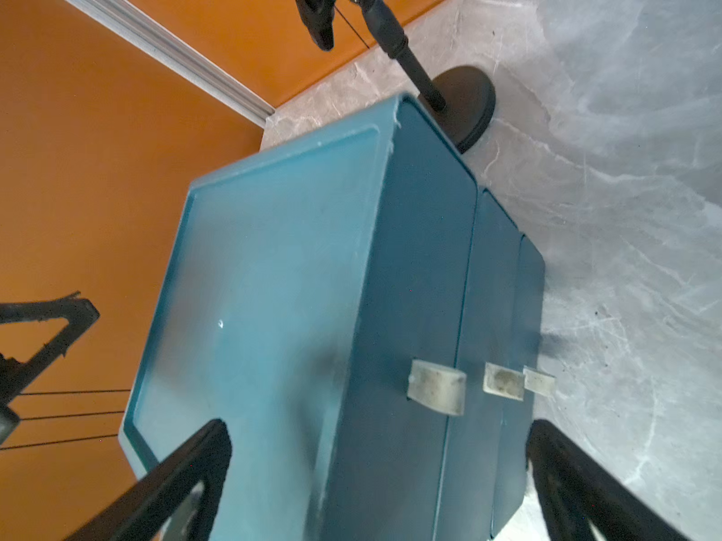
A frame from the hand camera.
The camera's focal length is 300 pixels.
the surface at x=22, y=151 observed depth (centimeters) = 50
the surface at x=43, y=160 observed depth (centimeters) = 52
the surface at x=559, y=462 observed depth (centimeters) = 8
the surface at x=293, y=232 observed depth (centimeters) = 14
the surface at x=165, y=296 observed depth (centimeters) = 24
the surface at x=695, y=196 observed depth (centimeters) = 21
